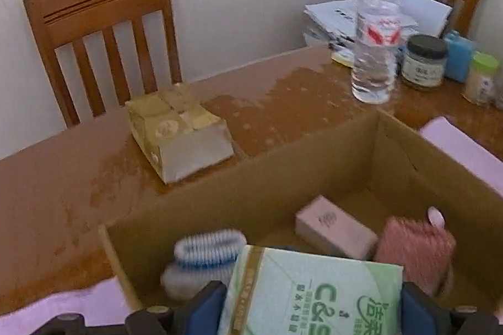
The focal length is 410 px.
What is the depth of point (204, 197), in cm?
32.1
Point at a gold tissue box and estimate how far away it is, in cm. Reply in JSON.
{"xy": [177, 139], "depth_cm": 43.9}
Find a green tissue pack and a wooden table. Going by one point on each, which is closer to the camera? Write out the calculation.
Green tissue pack: pixel (312, 318), depth ≈ 12.2 cm
Wooden table: pixel (15, 208), depth ≈ 41.5 cm
Comparison: 12.2 < 41.5
Closer: green tissue pack
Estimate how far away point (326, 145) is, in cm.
38.1
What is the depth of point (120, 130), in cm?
53.3
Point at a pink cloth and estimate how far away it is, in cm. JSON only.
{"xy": [15, 318], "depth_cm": 30.9}
